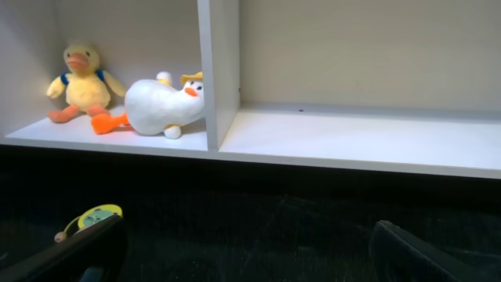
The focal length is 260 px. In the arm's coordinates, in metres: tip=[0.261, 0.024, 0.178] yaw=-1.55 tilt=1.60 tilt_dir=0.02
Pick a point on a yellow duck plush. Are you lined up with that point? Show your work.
Yellow duck plush: pixel (81, 84)
Going straight down, the gripper lands: below the image
Gap right in the image ≈ -0.279 m
Gap up in the image ≈ 0.331 m
Image right, in the arm's axes = (cos(yaw), sin(yaw)) = (cos(-1.55), sin(-1.55)) = (0.021, -1.000)
Image up, in the arm's axes = (-sin(yaw), cos(yaw)) = (1.000, 0.021)
Move = gap right × image right + gap up × image up = -0.279 × (0.021, -1.000) + 0.331 × (1.000, 0.021) = (0.325, 0.286) m
Target = tip + move = (0.261, 0.024) + (0.325, 0.286) = (0.586, 0.310) m
Distance to move = √(0.325² + 0.286²) = 0.433 m
Lined up (within 0.02 m)? 0.433 ≥ 0.02, so no
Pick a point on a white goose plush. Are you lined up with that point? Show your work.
White goose plush: pixel (160, 106)
Going straight down, the gripper lands: below the image
Gap right in the image ≈ -0.120 m
Gap up in the image ≈ 0.243 m
Image right, in the arm's axes = (cos(yaw), sin(yaw)) = (cos(-1.55), sin(-1.55)) = (0.021, -1.000)
Image up, in the arm's axes = (-sin(yaw), cos(yaw)) = (1.000, 0.021)
Move = gap right × image right + gap up × image up = -0.120 × (0.021, -1.000) + 0.243 × (1.000, 0.021) = (0.240, 0.125) m
Target = tip + move = (0.261, 0.024) + (0.240, 0.125) = (0.501, 0.149) m
Distance to move = √(0.240² + 0.125²) = 0.271 m
Lined up (within 0.02 m)? 0.271 ≥ 0.02, so no
